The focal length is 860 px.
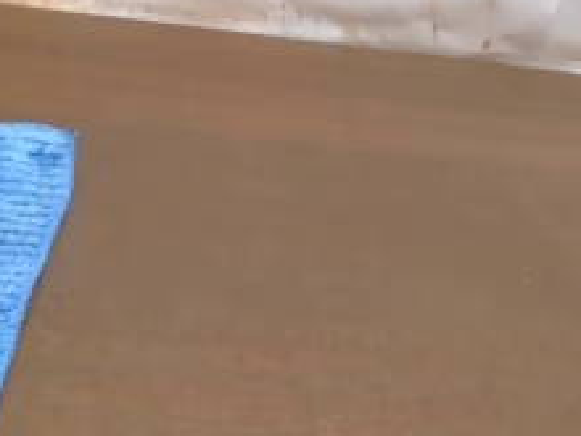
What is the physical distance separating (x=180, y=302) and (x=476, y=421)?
0.127 m

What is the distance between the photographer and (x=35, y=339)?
33.3 centimetres

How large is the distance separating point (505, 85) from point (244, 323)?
12.95 inches

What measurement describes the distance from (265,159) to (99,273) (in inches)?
5.34

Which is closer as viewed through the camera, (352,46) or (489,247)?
(489,247)

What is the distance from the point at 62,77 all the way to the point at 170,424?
267 mm

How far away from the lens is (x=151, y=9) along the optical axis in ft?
1.965

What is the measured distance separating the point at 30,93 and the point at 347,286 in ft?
0.729

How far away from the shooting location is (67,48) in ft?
1.778

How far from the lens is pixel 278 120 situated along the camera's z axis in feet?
1.682

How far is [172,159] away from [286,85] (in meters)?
0.125

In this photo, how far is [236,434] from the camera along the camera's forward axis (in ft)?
1.036

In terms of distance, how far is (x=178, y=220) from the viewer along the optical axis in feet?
1.352

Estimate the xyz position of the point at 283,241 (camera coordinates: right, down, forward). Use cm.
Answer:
(-0.4, 1.1, 41.6)

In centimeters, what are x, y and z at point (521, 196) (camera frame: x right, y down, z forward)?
(12.7, -1.3, 48.9)

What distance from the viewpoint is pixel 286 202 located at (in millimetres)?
442

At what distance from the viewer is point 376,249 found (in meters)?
0.424

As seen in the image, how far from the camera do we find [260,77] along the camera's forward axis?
1.811 feet

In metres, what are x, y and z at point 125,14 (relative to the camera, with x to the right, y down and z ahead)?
(-0.119, -0.146, 0.598)
